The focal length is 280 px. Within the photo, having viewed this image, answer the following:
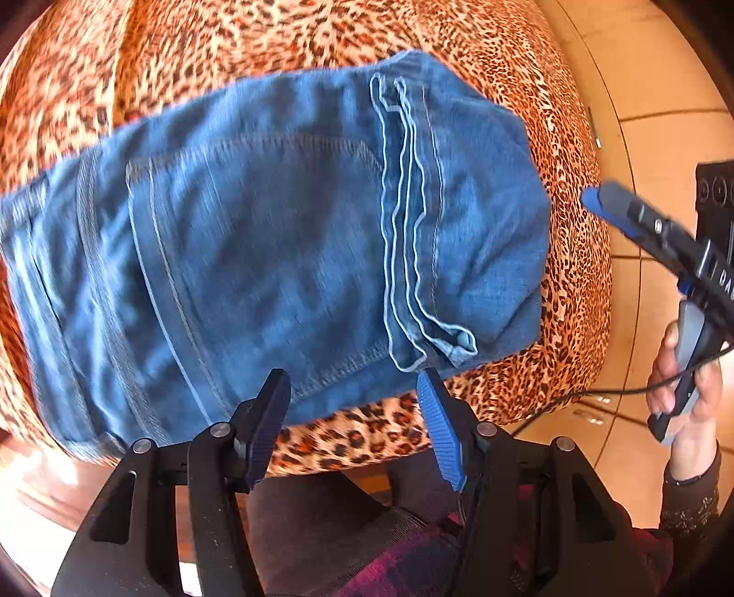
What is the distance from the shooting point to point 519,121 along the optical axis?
0.625 feet

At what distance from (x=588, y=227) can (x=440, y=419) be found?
1.174ft

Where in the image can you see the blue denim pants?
[275,239]

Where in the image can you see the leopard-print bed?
(569, 230)

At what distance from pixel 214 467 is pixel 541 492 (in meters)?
0.09

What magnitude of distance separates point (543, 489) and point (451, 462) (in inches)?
1.21

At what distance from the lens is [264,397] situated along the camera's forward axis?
0.09 metres

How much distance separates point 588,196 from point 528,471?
0.37 m

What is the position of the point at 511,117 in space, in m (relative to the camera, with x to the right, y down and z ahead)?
(0.140, -0.169, 0.187)

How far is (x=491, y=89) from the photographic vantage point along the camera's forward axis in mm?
208

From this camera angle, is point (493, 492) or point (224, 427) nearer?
point (493, 492)

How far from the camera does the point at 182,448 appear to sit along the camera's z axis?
0.209 feet

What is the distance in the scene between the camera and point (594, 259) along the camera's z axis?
10.83 inches

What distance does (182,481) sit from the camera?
5.6cm

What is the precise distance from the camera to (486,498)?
0.05 meters

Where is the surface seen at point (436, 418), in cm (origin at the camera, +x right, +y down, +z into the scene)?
(2.7, 3.9, 8.7)

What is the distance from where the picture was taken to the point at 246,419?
0.08m
